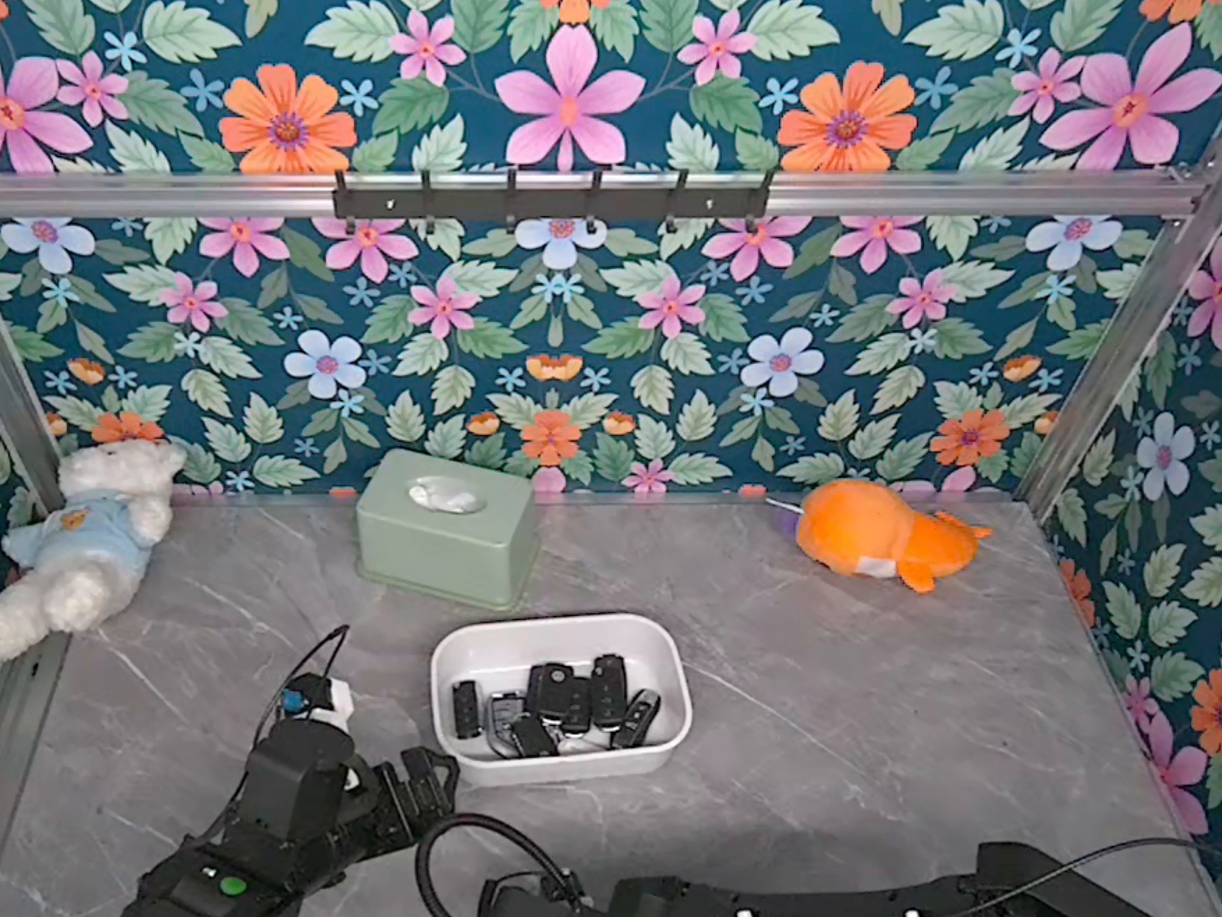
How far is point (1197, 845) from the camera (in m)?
1.000
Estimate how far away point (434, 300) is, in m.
1.058
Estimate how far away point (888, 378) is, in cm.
113.5
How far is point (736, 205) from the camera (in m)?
0.937
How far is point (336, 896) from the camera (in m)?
0.921
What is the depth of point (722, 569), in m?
1.187
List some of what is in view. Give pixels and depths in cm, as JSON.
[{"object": "black car key", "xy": [611, 686], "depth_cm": 102.0}, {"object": "white storage box", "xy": [555, 696], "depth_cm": 102.1}, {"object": "black slim car key", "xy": [640, 712], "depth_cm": 101.7}, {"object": "black hook rail", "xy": [513, 205], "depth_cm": 93.5}, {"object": "white teddy bear plush", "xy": [88, 553], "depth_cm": 107.2}, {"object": "orange plush toy", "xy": [846, 524], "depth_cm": 110.4}]
